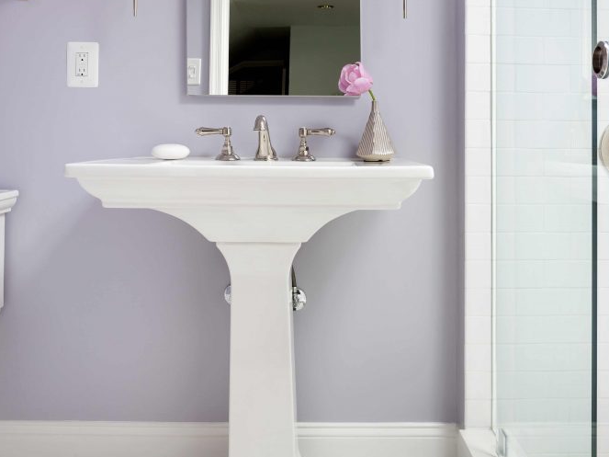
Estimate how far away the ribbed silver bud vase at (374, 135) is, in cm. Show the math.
Endpoints: (376, 101), (359, 159)
Physical size ≈ 16.4 cm
Size in the image = √((376 − 359)² + (159 − 101)²) = 60 px
Focal length ≈ 700 px
Distance = focal length × physical size ÷ size in the image = 700 × 16.4 ÷ 60 = 191.3 cm
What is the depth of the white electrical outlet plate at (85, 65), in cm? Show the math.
Endpoints: (82, 42), (82, 88)
Physical size ≈ 13.1 cm
Size in the image = 88 − 42 = 46 px
Distance = focal length × physical size ÷ size in the image = 700 × 13.1 ÷ 46 = 199.3 cm
